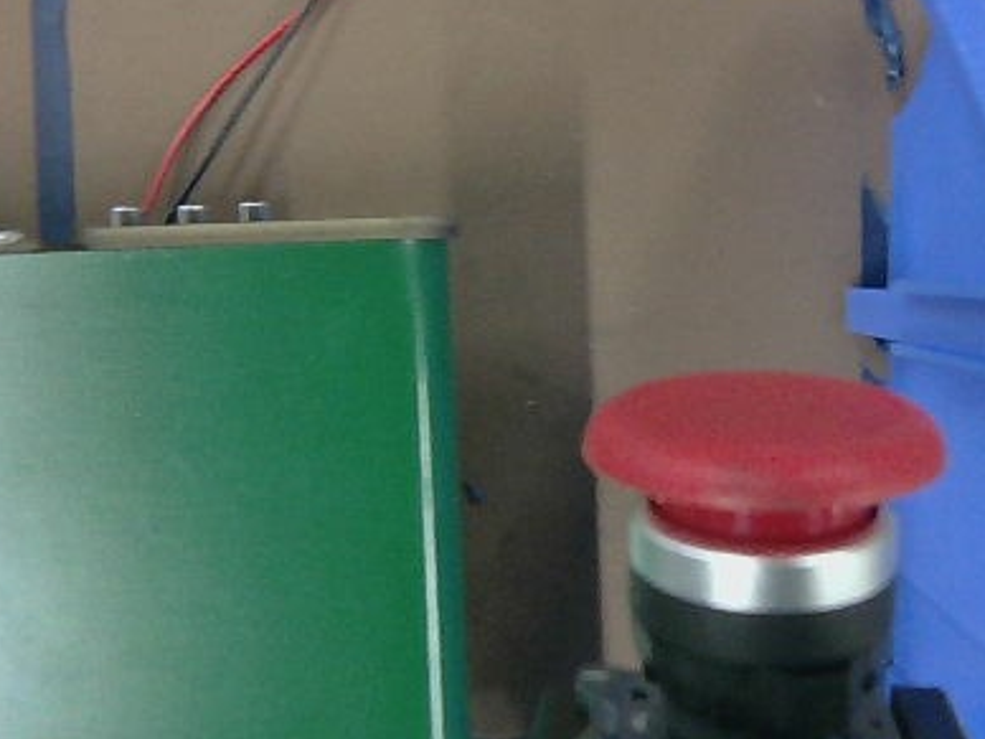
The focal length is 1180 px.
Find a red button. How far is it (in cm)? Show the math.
Pixel: (760, 463)
Endpoints: (590, 463), (943, 463)
Apparent size = 943 - 590 = 353 px
Physical size ≈ 3.9 cm
Depth = focal length × physical size / apparent size = 1180 × 3.9 / 353 = 13.0 cm
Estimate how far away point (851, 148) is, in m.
0.36
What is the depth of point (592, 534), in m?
0.36
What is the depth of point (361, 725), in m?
0.28
